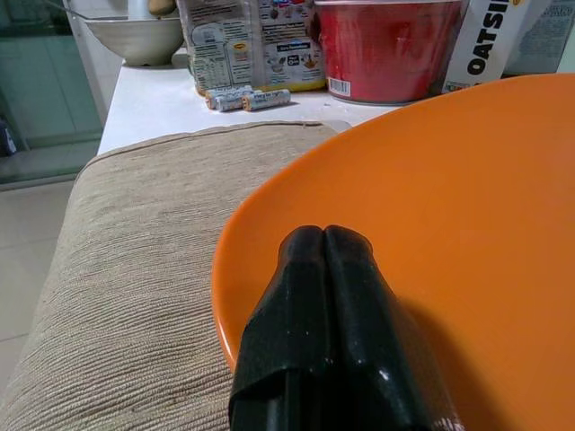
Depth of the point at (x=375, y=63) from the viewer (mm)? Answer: 323 mm
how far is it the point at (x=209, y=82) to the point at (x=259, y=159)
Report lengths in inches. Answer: 7.6 in
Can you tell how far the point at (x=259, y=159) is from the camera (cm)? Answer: 22.9 cm
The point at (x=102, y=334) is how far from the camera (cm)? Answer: 11.6 cm
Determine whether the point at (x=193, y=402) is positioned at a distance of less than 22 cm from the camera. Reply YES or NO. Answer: YES
